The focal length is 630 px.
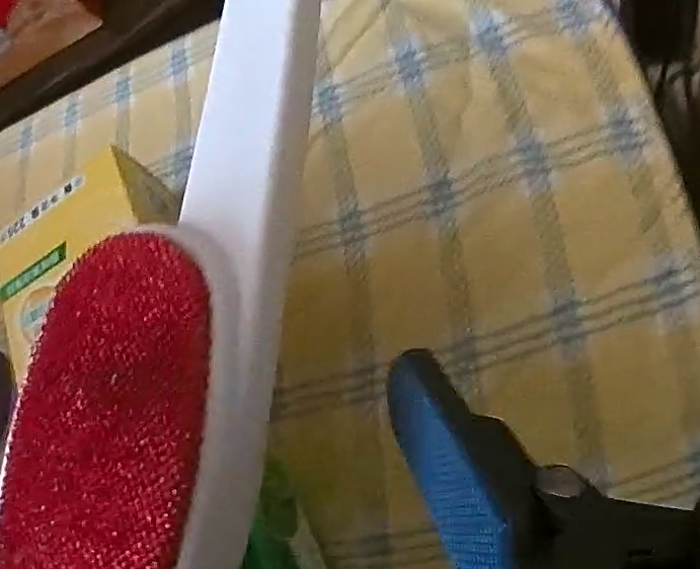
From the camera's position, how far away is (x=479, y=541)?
80mm

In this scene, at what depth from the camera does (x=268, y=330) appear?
12.2 cm

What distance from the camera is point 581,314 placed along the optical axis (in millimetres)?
154

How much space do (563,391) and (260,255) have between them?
0.085 m

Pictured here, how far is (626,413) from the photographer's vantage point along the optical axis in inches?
5.65

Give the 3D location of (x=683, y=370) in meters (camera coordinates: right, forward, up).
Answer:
(0.085, 0.141, -0.024)

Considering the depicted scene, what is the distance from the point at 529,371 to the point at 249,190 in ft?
0.278

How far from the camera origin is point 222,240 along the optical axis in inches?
4.93

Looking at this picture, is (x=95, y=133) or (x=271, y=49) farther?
(x=95, y=133)

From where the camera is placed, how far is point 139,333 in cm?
11.7

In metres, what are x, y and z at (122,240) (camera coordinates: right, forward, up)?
(-0.048, 0.126, 0.009)

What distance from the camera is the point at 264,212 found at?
12.5 centimetres

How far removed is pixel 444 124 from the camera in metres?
0.183

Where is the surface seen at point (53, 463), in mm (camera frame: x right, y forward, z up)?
(-59, 115, -39)

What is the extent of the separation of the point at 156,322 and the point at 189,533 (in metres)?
0.041

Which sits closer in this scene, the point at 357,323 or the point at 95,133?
the point at 357,323

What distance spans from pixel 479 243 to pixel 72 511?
121mm

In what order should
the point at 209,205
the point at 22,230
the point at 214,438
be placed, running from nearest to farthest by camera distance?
the point at 214,438 < the point at 209,205 < the point at 22,230

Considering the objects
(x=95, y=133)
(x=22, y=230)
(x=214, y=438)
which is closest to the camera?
(x=214, y=438)

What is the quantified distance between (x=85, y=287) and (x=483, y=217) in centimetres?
10.6

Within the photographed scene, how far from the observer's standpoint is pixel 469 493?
85 mm

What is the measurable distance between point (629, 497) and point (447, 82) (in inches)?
5.15

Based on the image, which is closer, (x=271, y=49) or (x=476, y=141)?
(x=271, y=49)
